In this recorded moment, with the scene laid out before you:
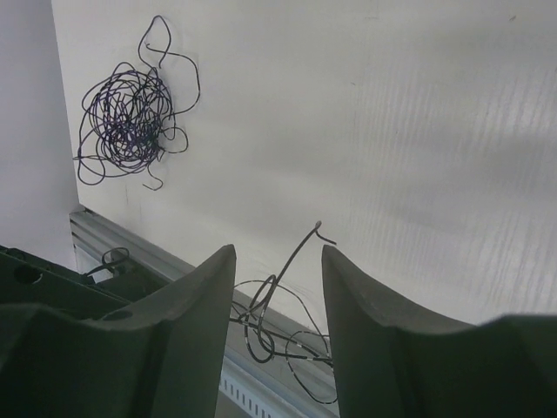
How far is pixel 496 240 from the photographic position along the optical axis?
8.32 inches

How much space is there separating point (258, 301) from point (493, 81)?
292mm

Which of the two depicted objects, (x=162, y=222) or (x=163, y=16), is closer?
(x=163, y=16)

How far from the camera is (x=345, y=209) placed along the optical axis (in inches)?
10.93

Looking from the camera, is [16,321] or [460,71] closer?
[16,321]

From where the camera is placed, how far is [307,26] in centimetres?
26.5

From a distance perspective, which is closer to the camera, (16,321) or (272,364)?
(16,321)

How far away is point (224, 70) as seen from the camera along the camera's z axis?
334mm

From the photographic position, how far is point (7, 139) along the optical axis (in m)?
0.614

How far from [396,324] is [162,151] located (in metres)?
0.422

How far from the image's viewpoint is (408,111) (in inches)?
9.04

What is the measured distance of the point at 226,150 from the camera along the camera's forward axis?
14.02 inches

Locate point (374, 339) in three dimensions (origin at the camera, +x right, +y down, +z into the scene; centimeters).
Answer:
(1.9, 2.5, 6.7)

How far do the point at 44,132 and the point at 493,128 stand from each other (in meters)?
0.749

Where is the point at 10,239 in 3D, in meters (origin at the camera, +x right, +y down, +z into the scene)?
(-0.526, 0.050, 0.656)

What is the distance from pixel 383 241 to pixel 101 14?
48.7cm

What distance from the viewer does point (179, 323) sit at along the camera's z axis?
0.070m

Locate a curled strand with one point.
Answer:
[291, 259]
